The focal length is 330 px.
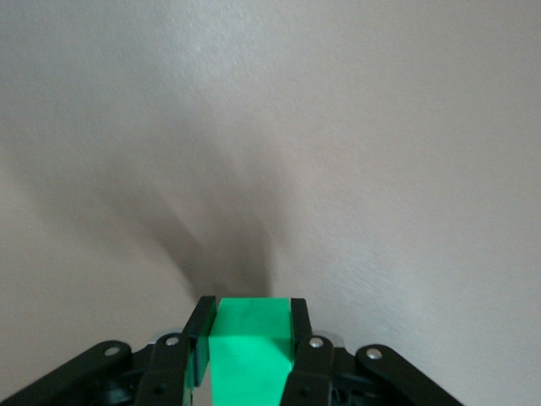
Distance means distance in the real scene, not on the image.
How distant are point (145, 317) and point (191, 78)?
0.128 meters

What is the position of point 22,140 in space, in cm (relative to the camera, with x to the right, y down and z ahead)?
(-12.6, -3.3, 16.3)

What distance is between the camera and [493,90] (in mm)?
165

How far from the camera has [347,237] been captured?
17.4 cm

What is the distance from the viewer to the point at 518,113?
0.167 m

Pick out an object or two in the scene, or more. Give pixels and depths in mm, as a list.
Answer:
- green cube [250,347]: 131 mm

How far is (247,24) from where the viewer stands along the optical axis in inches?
6.22

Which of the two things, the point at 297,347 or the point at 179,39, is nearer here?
the point at 297,347

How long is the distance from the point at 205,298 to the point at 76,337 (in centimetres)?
8.1

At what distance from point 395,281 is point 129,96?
169mm

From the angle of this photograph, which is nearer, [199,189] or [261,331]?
[261,331]

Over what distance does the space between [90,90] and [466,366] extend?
9.93 inches

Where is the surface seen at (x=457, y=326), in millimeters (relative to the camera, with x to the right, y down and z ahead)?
(104, 67, 183)

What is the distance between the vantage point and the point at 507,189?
0.173m

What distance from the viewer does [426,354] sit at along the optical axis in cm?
18.5

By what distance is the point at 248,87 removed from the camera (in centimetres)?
16.2

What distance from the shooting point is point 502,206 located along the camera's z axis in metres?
0.174
